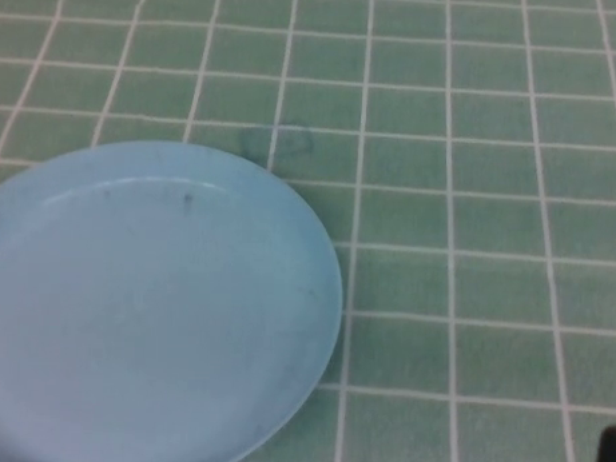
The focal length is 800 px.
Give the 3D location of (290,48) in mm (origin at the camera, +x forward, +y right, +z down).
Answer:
(508, -11, -113)

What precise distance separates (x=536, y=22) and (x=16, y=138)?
0.328 m

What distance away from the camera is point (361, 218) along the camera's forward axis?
1.386ft

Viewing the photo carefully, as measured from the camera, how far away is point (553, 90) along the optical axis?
1.601ft

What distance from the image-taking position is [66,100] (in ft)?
1.560

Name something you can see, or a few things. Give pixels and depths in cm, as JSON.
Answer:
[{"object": "blue plate", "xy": [124, 318], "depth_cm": 38.1}]

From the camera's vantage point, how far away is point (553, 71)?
499mm

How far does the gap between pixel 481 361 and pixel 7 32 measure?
0.353 meters

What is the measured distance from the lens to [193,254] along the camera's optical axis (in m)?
0.405

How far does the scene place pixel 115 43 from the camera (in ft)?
1.667

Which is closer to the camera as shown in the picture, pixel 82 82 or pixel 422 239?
pixel 422 239

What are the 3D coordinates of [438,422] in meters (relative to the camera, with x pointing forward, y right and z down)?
(0.349, 0.057, 0.084)

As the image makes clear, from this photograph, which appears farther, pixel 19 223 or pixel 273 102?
pixel 273 102

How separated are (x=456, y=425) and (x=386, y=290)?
76 millimetres

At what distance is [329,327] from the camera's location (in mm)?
363

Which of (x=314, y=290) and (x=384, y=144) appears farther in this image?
(x=384, y=144)

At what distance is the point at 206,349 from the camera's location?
371 millimetres

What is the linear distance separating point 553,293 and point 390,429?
0.367ft
